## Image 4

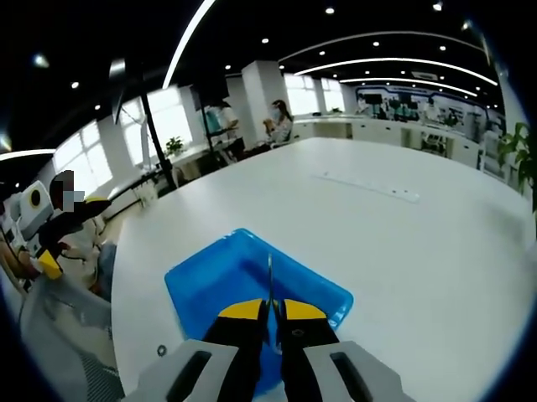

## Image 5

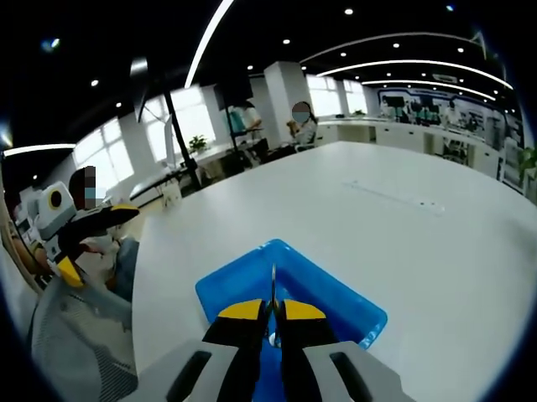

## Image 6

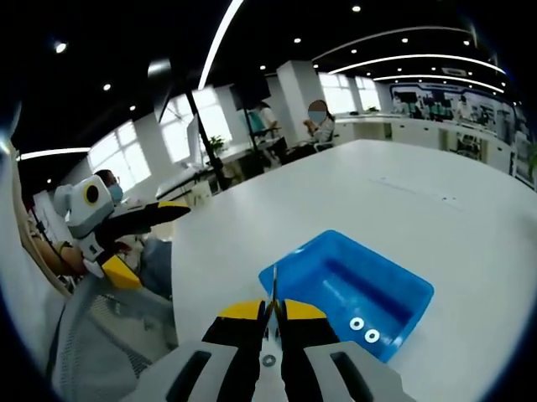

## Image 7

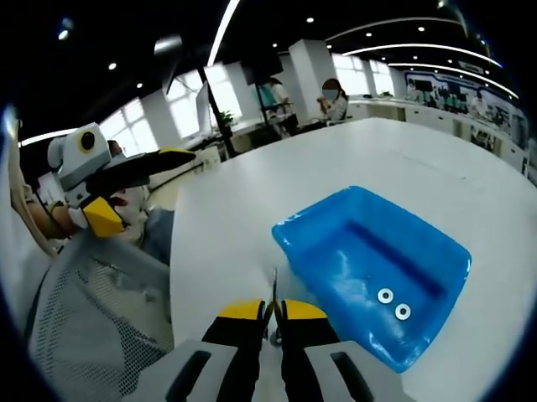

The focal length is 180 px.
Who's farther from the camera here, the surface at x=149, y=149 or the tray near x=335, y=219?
The surface at x=149, y=149 is the farther one.
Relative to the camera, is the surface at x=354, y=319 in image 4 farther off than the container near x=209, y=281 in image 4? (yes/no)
no
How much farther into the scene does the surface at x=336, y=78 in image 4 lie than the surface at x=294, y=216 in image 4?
The surface at x=336, y=78 in image 4 is farther by 467.7cm.
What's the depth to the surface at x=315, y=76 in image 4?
About 475.5cm.
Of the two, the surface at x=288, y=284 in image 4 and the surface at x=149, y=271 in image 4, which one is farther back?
The surface at x=149, y=271 in image 4 is more distant.
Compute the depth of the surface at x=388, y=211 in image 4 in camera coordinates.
It's 28.0cm away.
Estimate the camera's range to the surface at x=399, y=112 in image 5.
About 351.4cm.
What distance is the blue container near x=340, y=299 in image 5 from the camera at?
It's roughly 14.6cm from the lens.
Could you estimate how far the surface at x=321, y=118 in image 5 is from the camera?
I'd say 477.0cm.
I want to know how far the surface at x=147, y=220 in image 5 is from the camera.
The depth is 55.9cm.
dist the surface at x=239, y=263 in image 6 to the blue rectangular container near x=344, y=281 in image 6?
Best guess: 18.4cm.
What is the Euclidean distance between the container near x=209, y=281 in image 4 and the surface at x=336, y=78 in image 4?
They're about 772.3cm apart.
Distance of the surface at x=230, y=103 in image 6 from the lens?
The camera is 363.6cm from the surface at x=230, y=103 in image 6.
